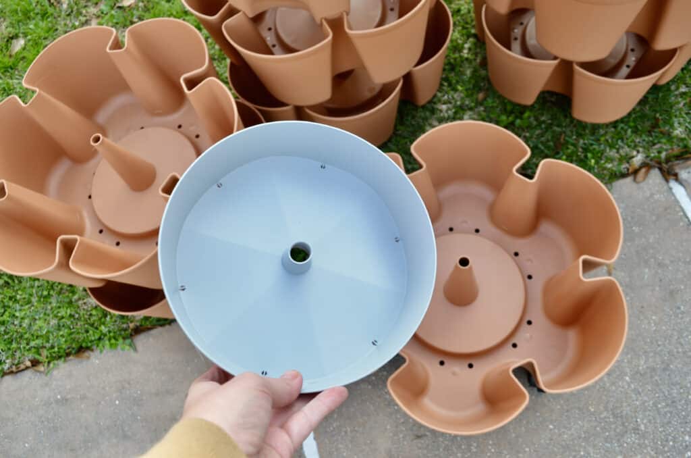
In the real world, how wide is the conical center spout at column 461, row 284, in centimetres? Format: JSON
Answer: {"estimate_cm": 3}
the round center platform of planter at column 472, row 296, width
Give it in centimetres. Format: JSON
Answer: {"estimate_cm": 11}
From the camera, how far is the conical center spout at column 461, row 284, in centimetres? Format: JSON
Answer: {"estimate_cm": 89}
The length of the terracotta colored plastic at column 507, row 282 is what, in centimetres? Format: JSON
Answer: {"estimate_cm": 28}
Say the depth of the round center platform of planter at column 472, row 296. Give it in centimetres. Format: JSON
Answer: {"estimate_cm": 91}
